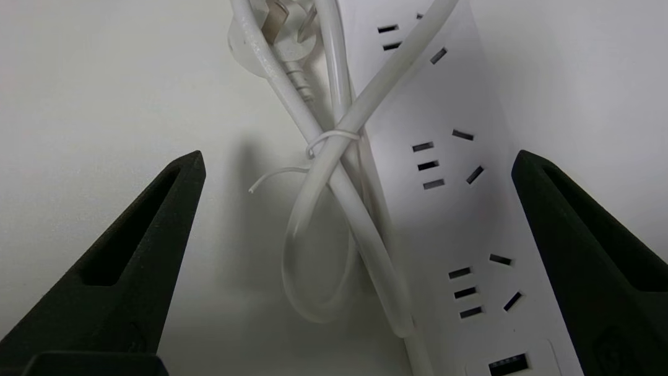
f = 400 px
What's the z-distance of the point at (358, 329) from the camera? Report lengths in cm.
It's 17.2 centimeters away.
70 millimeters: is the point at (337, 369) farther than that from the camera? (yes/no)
yes
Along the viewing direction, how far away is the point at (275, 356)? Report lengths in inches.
Somewhere near 6.5 inches.
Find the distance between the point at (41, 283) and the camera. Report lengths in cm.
That's 15.2 centimeters.
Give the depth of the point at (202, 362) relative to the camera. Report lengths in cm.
15.9 centimeters.
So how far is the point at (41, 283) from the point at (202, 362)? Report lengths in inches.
~2.7 inches
